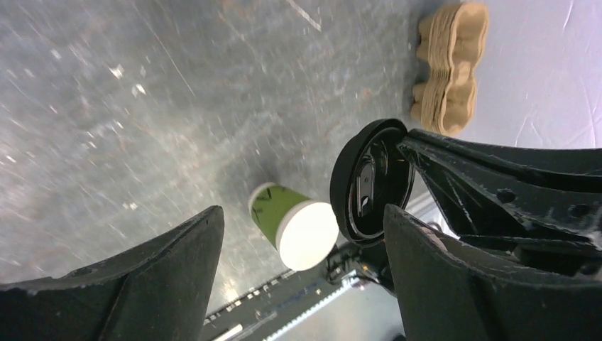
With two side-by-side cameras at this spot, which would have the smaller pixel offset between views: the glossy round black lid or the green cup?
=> The green cup
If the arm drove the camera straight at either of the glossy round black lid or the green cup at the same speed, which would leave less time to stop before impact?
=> The glossy round black lid
